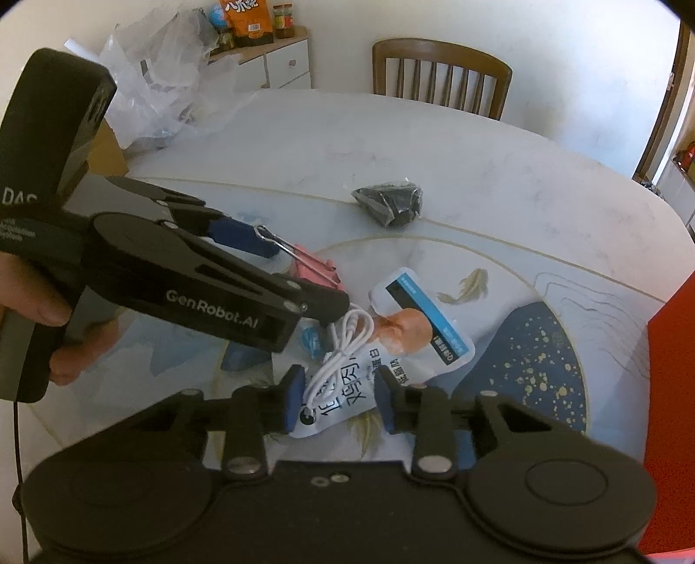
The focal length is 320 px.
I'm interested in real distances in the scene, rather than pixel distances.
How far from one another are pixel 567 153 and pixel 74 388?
64.4 cm

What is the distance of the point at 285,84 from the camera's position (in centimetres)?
87.6

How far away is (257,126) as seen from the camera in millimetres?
397

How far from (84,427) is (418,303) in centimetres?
24.6

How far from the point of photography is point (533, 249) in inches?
9.74

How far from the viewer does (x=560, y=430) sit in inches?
2.34

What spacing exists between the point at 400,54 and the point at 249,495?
113.1 centimetres

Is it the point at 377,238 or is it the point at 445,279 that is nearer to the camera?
the point at 445,279

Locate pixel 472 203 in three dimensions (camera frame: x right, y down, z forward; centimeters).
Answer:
(12.5, -8.9, 28.3)

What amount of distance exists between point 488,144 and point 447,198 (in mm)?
158

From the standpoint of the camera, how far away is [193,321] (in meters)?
0.096

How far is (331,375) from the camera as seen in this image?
166 mm

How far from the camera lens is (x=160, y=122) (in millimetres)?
346

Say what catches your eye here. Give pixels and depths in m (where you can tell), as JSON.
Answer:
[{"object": "white cable", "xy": [342, 352]}, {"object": "white snack pouch", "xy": [382, 347], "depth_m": 0.178}]

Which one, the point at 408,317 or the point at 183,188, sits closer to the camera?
the point at 408,317

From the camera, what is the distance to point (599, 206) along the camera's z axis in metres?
0.293

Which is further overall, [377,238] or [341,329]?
[377,238]

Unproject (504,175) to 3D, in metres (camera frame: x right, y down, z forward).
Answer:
(0.185, -0.138, 0.316)
